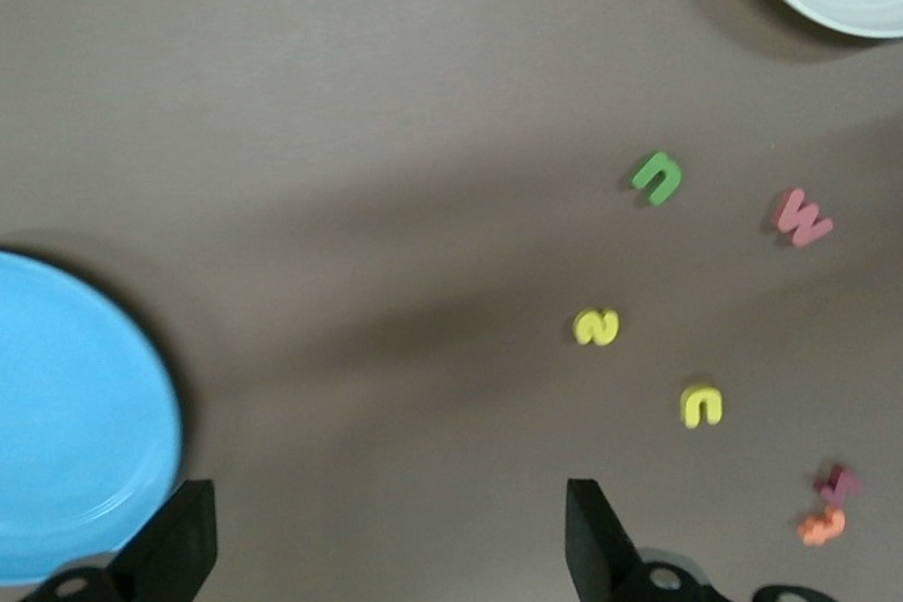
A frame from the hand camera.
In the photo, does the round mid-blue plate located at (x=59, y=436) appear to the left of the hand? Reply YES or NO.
YES

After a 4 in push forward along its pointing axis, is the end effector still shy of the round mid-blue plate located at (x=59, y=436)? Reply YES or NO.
YES

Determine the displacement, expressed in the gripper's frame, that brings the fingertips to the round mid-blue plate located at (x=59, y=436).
8.0 in left, 2.0 in down, 6.7 in forward

